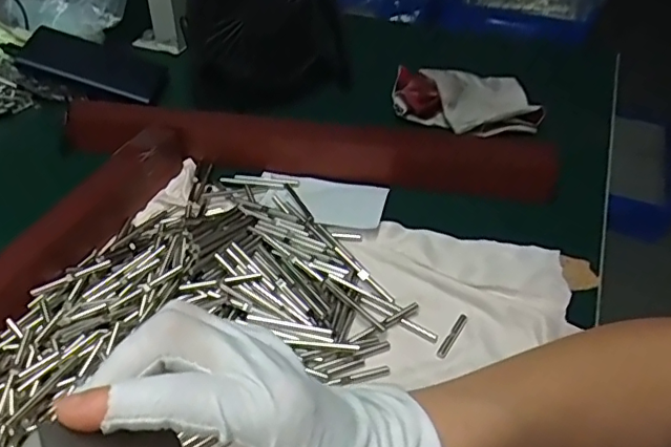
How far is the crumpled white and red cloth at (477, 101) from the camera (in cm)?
52.1
